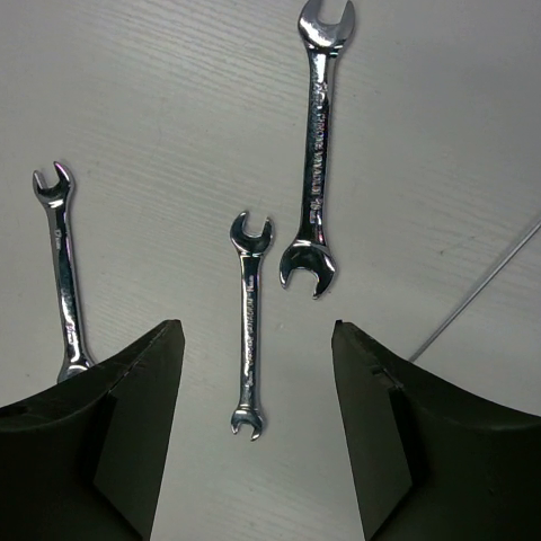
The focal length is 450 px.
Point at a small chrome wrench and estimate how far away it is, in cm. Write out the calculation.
Position in the image: (250, 247)
Edge pixels: (251, 236), (251, 424)
Size in the image = 424 − 236 = 188 px
Actual size ≈ 11.2 cm
Distance from the camera = focal length × actual size / size in the image = 450 × 11.2 / 188 = 26.8 cm
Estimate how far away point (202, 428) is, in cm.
27.2
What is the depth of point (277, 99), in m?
0.236
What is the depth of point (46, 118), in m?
0.259
